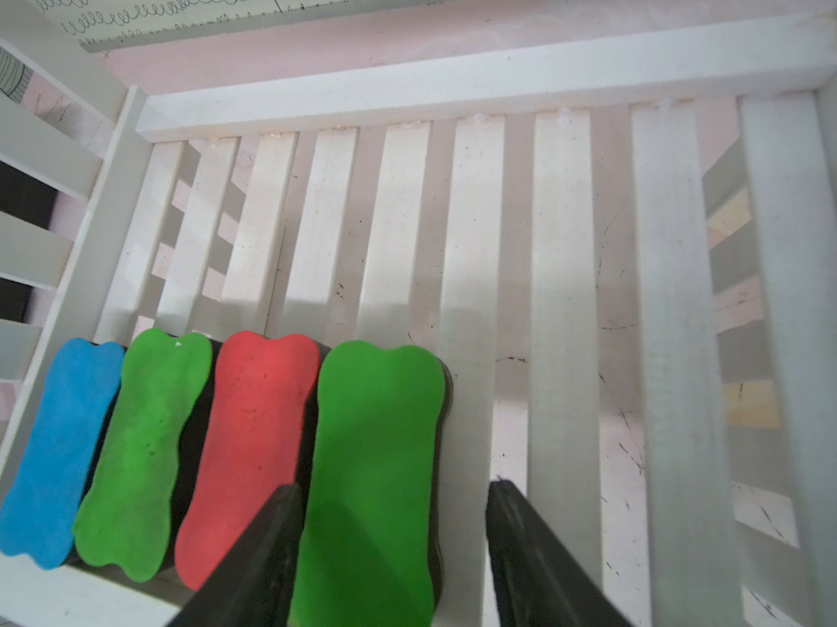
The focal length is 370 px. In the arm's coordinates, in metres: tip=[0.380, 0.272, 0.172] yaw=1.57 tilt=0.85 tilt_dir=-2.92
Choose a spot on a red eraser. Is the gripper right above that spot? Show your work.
Red eraser: pixel (266, 376)
Going straight down, the gripper lands at: (392, 501)
Error right in the image ≈ -0.042 m
Error up in the image ≈ 0.031 m
Image right, in the arm's axes = (cos(yaw), sin(yaw)) = (cos(1.57), sin(1.57)) = (0.001, 1.000)
Image up, in the arm's axes = (-sin(yaw), cos(yaw)) = (-1.000, 0.001)
Move = error right × image right + error up × image up = -0.042 × (0.001, 1.000) + 0.031 × (-1.000, 0.001) = (-0.031, -0.042) m
Target = tip + move = (0.380, 0.272) + (-0.031, -0.042) = (0.349, 0.230) m
Length of the move = √((-0.031)² + (-0.042)²) = 0.052 m
Lined up (within 0.02 m)? 0.052 ≥ 0.02, so no
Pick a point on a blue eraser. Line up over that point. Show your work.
Blue eraser: pixel (41, 503)
Going straight down, the gripper lands at: (392, 501)
Error right in the image ≈ -0.127 m
Error up in the image ≈ -0.007 m
Image right, in the arm's axes = (cos(yaw), sin(yaw)) = (cos(1.57), sin(1.57)) = (0.001, 1.000)
Image up, in the arm's axes = (-sin(yaw), cos(yaw)) = (-1.000, 0.001)
Move = error right × image right + error up × image up = -0.127 × (0.001, 1.000) + (-0.007) × (-1.000, 0.001) = (0.007, -0.127) m
Target = tip + move = (0.380, 0.272) + (0.007, -0.127) = (0.387, 0.145) m
Length of the move = √(0.007² + (-0.127)²) = 0.127 m
Lined up to begin with (within 0.02 m)? 0.127 ≥ 0.02, so no
